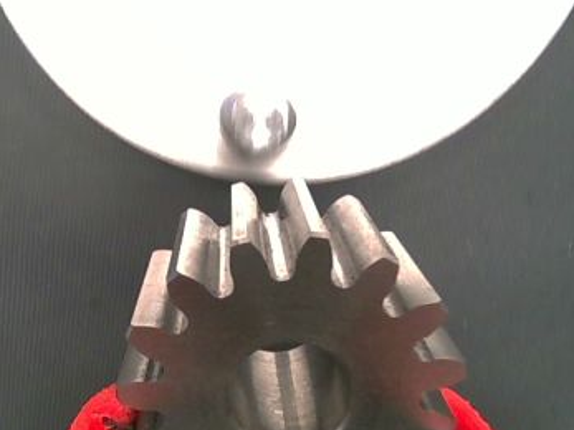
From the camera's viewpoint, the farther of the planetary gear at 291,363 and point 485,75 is point 485,75.
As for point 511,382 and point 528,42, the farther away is point 511,382.
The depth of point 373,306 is 7 centimetres.
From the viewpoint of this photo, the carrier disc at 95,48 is 13 centimetres away.
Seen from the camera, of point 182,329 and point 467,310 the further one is point 467,310.
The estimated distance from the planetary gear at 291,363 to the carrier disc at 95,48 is 8 centimetres.
